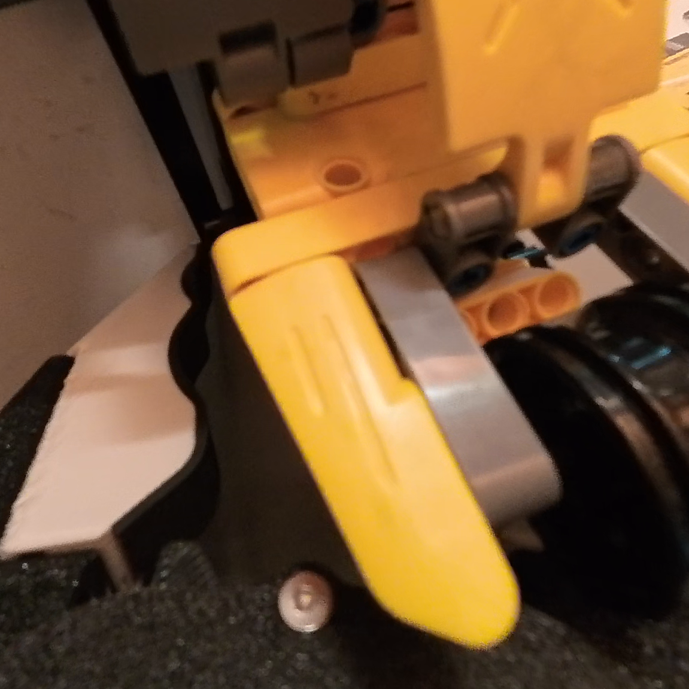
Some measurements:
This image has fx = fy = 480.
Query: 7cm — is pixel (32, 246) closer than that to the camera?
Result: No.
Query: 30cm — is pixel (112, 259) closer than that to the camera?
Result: Yes.
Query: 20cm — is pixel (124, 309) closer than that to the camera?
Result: Yes.
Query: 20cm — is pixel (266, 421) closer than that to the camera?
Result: Yes.
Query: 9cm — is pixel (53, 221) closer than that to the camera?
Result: No.
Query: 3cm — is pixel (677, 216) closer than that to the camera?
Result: No.
